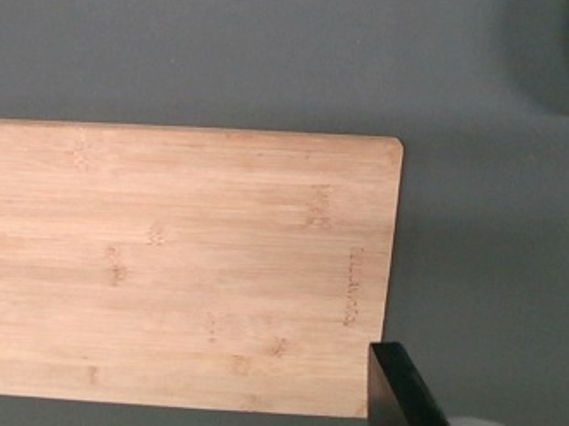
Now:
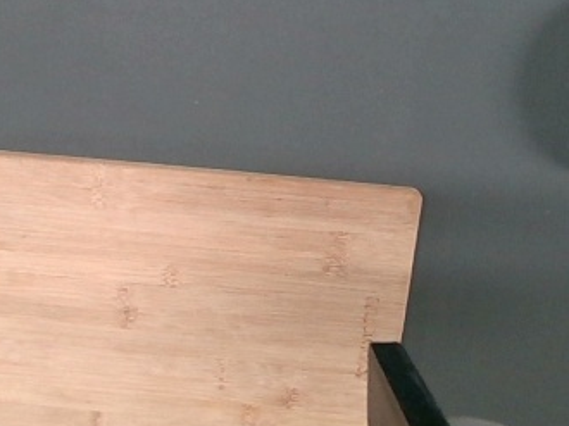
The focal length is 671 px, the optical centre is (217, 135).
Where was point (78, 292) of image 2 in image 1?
[67, 253]
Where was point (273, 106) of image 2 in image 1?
[249, 61]
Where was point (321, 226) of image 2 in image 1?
[303, 180]
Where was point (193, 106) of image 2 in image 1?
[170, 65]
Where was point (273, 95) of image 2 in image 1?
[249, 51]
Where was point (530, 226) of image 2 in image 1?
[513, 171]
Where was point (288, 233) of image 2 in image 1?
[270, 188]
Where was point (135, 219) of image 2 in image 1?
[118, 180]
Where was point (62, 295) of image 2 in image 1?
[52, 257]
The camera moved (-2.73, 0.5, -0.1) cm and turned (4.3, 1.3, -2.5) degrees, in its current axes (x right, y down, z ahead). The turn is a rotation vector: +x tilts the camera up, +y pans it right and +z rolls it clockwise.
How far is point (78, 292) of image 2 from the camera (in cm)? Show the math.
Same point in image 1: (67, 253)
Lens distortion: small
With the camera's turn undone = (67, 253) rotated by (-4.3, -1.3, 2.5) degrees = (42, 299)
Parallax in x = 42 - 78 = -36 px
Pixels from centre = 42 - 217 = -175 px
Depth = (focal length * move right - pixels from centre * move ahead) / parallax = (671 * (-2.73) - (-175) * (-0.1)) / (-36) = (-1831.83 - 17.5) / (-36) = -1849.33 / (-36) = 51.4 cm
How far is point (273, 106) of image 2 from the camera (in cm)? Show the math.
Same point in image 1: (249, 61)
Lens distortion: small
With the camera's turn undone = (249, 61) rotated by (-4.3, -1.3, 2.5) degrees = (236, 113)
Parallax in x = 236 - 273 = -37 px
Pixels from centre = 236 - 217 = 19 px
Depth = (focal length * move right - pixels from centre * move ahead) / parallax = (671 * (-2.73) - 19 * (-0.1)) / (-37) = (-1831.83 - (-1.9)) / (-37) = -1829.93 / (-37) = 49.5 cm
